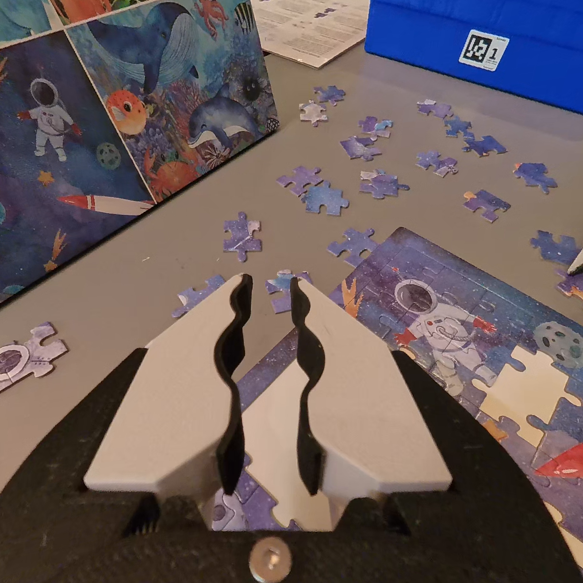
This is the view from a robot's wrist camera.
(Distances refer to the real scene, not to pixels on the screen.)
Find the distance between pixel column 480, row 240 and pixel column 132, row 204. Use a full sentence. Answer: The 3D distance between pixel column 480, row 240 and pixel column 132, row 204 comes to 261 mm.
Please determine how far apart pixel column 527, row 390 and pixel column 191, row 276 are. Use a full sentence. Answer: The vector from pixel column 527, row 390 to pixel column 191, row 276 has a length of 215 mm.
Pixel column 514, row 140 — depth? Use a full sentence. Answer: The distance from the camera to pixel column 514, row 140 is 369 mm.
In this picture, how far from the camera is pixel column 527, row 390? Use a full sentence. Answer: From where the picture was taken, pixel column 527, row 390 is about 205 mm away.
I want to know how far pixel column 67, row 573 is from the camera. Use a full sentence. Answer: The camera's distance to pixel column 67, row 573 comes out to 44 mm.
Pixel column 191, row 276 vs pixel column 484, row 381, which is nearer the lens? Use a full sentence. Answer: Of pixel column 191, row 276 and pixel column 484, row 381, nearest the camera position is pixel column 484, row 381.
